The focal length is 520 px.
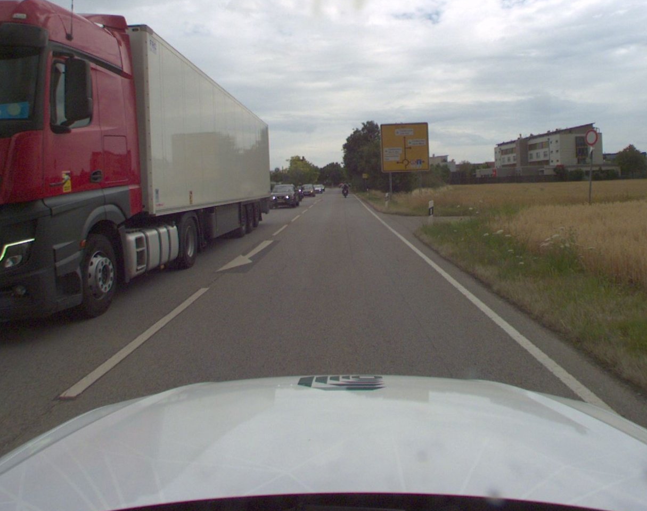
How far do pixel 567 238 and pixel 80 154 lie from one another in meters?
8.08

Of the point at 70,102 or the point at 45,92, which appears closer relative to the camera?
the point at 45,92

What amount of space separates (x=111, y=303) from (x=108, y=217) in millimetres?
1177

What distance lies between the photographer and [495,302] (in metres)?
6.54

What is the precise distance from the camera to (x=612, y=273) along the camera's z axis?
25.3ft

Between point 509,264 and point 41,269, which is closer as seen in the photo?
point 41,269

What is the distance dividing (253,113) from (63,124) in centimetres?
1214

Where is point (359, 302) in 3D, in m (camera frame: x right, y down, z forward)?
(0.45, 0.56, 6.69)

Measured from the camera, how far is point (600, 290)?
6.42 metres

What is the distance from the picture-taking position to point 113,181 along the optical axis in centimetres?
667

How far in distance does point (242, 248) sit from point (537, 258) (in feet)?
21.8

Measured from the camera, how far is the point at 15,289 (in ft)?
18.7

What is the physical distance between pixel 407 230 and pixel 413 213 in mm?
9456

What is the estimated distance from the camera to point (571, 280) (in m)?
6.97

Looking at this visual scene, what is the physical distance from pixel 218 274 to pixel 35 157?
384cm

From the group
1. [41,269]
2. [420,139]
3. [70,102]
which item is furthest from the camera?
[420,139]

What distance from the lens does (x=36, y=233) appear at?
5.65 meters

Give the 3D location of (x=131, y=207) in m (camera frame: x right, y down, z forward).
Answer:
(-2.65, -0.66, 7.15)

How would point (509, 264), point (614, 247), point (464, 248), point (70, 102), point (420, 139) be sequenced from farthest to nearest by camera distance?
point (420, 139) > point (464, 248) > point (509, 264) > point (614, 247) > point (70, 102)

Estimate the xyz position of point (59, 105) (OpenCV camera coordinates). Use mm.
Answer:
(-3314, -1863, 6331)

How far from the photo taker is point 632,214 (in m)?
11.7

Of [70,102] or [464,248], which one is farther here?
[464,248]

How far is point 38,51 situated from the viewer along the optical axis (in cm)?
556
